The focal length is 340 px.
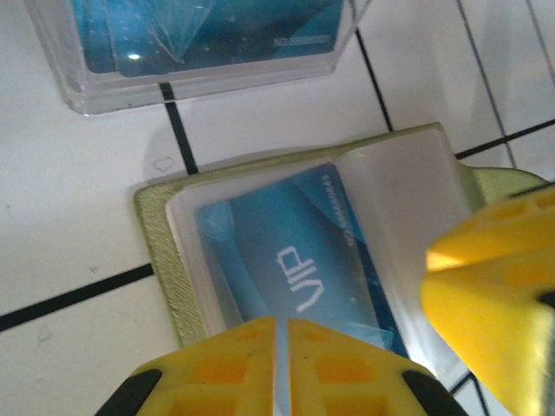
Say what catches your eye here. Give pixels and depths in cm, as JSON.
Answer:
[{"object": "holder", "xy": [209, 44], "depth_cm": 10.7}, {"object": "blue credit card", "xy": [286, 261], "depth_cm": 11.1}]

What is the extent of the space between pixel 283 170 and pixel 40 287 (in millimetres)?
84

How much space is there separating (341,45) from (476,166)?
0.11 m

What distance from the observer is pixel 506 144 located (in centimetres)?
21.2

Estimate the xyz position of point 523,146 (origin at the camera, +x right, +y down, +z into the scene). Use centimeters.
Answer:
(16.2, -4.1, 22.2)

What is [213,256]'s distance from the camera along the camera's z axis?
0.10 m

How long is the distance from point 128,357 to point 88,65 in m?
0.08

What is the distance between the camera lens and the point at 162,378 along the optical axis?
0.06 m

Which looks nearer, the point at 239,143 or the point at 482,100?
the point at 239,143

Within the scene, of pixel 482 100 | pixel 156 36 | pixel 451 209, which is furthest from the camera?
pixel 482 100

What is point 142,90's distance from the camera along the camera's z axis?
10.6 cm

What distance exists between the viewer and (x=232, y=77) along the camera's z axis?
0.12 metres

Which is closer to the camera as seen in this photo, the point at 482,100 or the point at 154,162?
the point at 154,162

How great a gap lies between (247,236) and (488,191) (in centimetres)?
15.0

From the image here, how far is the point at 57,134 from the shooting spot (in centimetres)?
9.6

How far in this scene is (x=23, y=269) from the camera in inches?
3.44

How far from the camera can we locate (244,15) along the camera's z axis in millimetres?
106

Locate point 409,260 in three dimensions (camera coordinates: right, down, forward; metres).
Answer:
(0.055, 0.021, 0.142)
